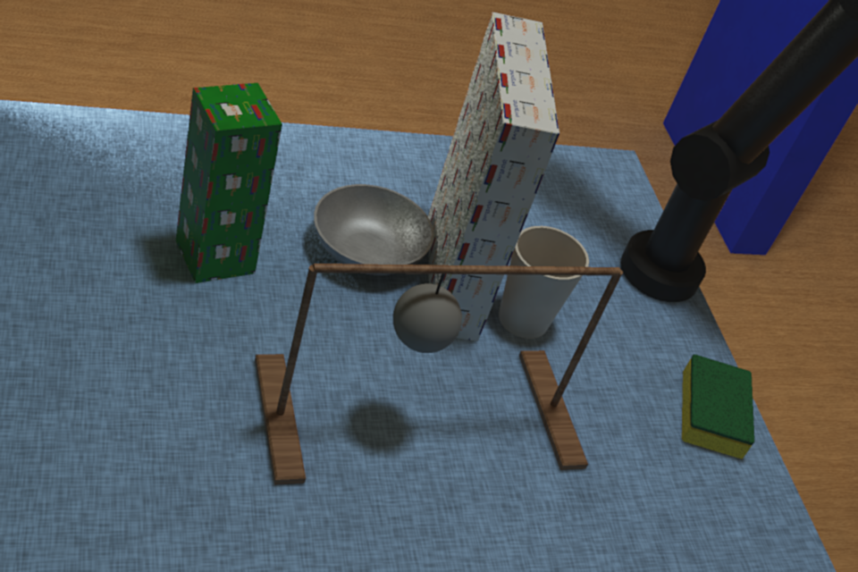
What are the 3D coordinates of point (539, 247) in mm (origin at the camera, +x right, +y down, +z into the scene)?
(128, -45, 1311)

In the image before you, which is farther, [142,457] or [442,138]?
[442,138]

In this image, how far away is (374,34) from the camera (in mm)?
3199

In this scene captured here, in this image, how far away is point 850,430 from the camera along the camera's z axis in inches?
98.56

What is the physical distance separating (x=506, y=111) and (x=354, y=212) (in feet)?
1.116

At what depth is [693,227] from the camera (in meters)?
1.365

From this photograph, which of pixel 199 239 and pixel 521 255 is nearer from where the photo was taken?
pixel 199 239

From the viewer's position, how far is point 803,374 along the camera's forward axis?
260.1cm

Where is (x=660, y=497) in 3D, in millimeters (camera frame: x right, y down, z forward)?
(245, 224, 1197)

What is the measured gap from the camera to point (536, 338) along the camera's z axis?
132.5 centimetres

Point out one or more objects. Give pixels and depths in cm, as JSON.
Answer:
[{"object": "ball", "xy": [427, 318], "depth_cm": 105.3}, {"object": "bowl", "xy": [372, 226], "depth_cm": 138.8}]

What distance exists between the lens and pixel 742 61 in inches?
111.70

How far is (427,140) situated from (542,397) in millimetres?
463

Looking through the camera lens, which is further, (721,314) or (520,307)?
(721,314)

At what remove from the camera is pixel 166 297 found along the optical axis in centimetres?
123.3

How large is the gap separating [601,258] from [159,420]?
0.621 metres

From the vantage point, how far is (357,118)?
2.895 metres

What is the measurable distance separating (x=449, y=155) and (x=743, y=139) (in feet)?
1.114
